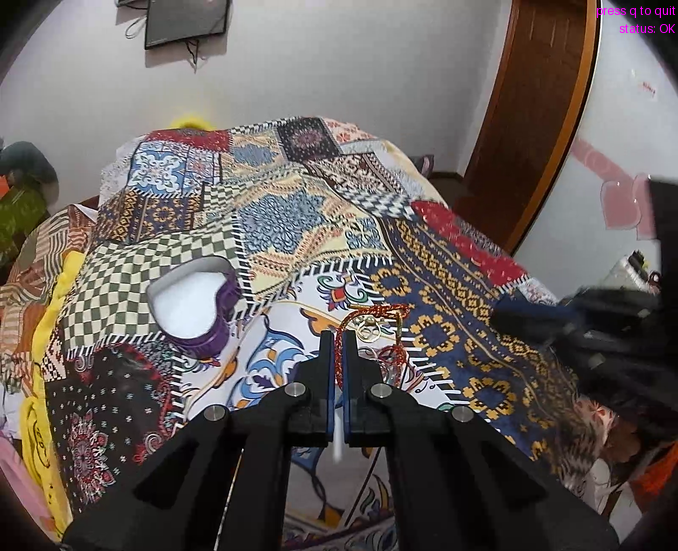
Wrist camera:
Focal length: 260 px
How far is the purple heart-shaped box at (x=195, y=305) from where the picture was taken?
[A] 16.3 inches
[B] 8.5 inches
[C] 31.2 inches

B

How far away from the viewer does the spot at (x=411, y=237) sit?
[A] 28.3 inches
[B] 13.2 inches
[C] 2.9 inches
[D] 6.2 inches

B

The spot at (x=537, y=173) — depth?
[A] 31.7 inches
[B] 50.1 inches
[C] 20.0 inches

B

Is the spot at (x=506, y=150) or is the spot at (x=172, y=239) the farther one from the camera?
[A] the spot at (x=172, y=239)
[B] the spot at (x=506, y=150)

B

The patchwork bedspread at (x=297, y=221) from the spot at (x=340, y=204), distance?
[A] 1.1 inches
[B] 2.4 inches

B

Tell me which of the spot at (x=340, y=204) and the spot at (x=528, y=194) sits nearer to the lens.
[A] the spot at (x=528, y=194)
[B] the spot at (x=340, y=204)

B

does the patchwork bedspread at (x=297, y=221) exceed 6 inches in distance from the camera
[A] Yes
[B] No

A

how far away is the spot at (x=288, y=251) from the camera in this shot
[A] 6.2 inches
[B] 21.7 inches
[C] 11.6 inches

C

